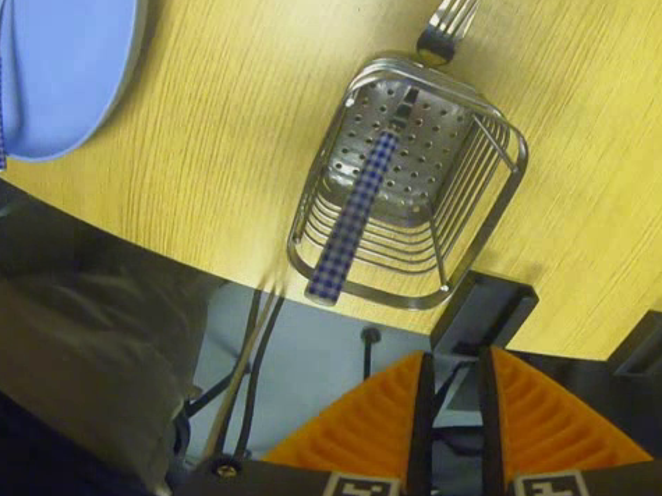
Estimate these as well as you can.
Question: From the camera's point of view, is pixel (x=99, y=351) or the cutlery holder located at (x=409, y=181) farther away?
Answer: pixel (x=99, y=351)

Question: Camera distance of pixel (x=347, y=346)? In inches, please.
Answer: 49.2

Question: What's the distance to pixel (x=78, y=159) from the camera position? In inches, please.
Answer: 11.7

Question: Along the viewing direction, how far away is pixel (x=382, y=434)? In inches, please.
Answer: 3.9

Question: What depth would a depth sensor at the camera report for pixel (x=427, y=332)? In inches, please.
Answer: 13.6

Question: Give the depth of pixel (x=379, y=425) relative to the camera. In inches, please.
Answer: 4.0

